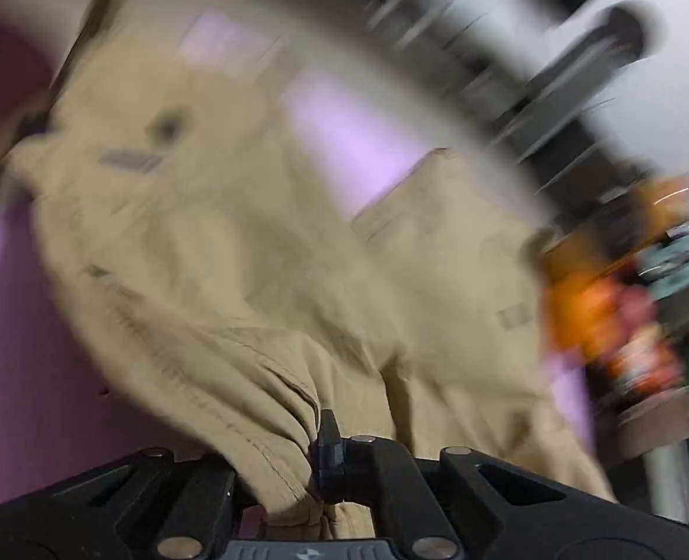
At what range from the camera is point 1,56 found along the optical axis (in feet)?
0.714

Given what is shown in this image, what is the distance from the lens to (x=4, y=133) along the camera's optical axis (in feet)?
0.689

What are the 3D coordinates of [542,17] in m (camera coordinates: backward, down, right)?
(-1.866, -1.434, 1.092)

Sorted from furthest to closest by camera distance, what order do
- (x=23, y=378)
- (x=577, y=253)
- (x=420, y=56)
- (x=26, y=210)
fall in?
(x=420, y=56) → (x=577, y=253) → (x=26, y=210) → (x=23, y=378)

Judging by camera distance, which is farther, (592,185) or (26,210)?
(592,185)

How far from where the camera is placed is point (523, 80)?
2039 mm

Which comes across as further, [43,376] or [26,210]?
[26,210]

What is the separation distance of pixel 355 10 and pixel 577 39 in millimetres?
1245

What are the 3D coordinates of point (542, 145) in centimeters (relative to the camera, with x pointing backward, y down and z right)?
(-227.8, -80.2, 116.4)

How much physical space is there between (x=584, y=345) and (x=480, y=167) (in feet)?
5.096

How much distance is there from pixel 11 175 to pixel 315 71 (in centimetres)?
142.6

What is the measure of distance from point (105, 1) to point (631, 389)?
3.026 feet

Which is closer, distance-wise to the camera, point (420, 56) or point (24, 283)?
point (24, 283)

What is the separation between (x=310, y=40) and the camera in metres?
1.631

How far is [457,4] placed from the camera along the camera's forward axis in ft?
6.163

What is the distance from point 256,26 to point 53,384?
163.0 cm

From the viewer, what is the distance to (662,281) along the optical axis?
169.6 cm

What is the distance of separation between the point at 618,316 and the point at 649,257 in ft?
5.134

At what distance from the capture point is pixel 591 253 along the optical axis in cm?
55.6

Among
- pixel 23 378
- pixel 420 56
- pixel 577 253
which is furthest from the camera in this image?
pixel 420 56

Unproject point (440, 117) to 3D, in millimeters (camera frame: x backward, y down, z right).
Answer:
(-1980, -791, 470)

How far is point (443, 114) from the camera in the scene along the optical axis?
6.772 ft

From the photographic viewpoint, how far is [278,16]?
64.17 inches
